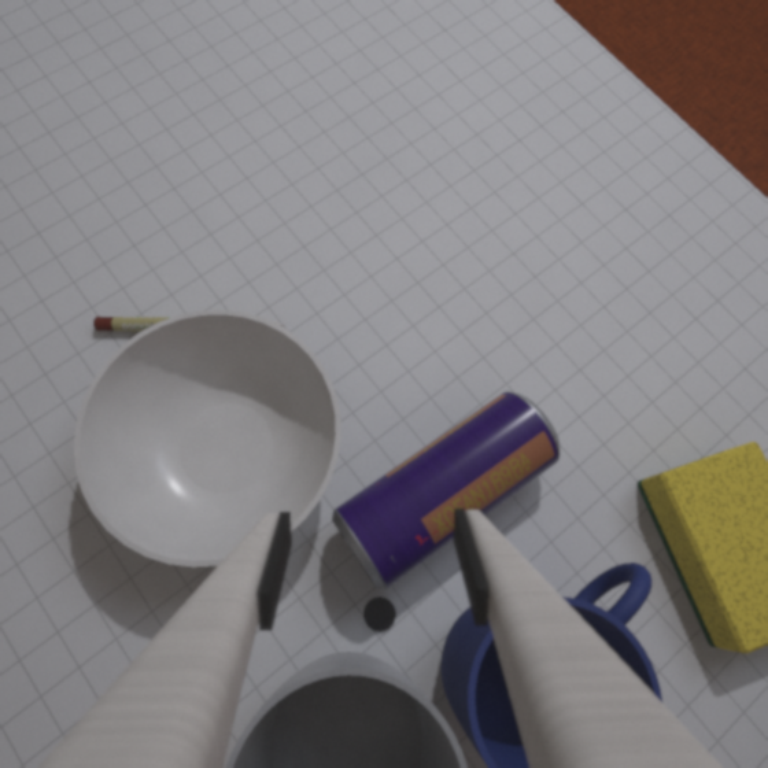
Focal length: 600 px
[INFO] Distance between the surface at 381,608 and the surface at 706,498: 20 centimeters
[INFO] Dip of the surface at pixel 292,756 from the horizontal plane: 0°
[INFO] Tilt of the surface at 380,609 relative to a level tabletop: 0°
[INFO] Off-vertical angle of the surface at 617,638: 1°
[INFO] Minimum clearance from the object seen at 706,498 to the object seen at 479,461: 6 centimeters
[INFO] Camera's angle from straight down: 18°
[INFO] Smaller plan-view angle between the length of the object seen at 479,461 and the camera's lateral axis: 35°
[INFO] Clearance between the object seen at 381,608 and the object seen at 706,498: 17 centimeters
